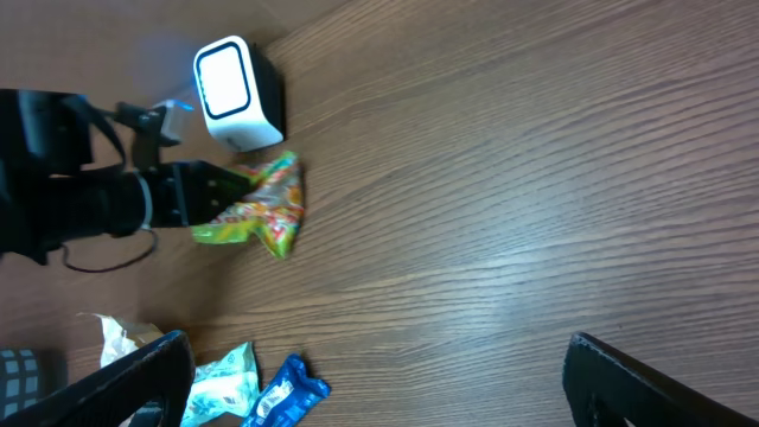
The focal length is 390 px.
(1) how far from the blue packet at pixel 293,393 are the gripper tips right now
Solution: about 36.9 cm
